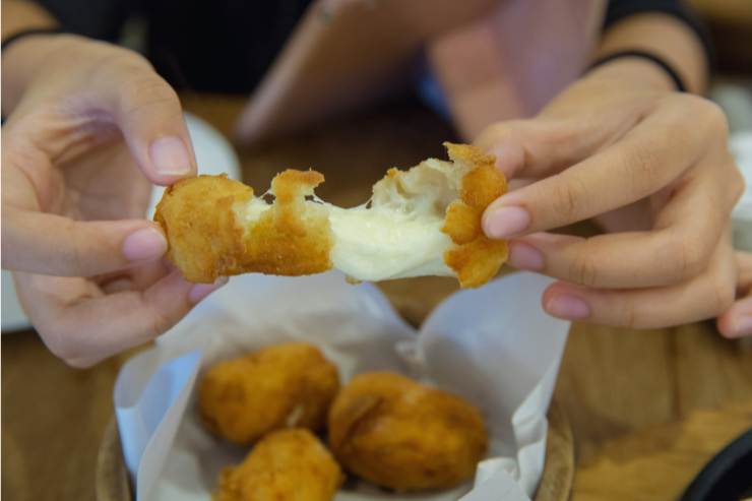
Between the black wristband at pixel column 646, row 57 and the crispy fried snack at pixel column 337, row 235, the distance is 0.228 metres.
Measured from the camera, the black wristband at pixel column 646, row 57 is 0.511 metres away.
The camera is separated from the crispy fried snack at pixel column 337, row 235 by 0.348 metres.
